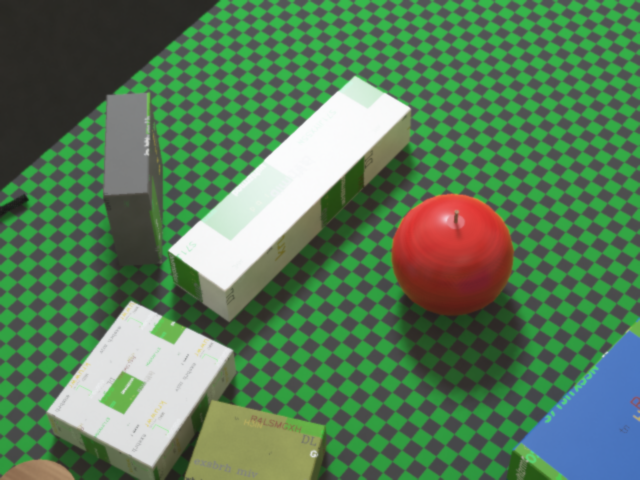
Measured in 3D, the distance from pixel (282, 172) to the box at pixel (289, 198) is 0.022 m.
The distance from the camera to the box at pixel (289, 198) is 0.874 m.
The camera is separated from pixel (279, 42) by 1.004 m.
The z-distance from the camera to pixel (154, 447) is 0.782 m.
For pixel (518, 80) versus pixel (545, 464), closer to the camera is pixel (545, 464).
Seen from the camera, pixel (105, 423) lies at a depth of 0.791 m.
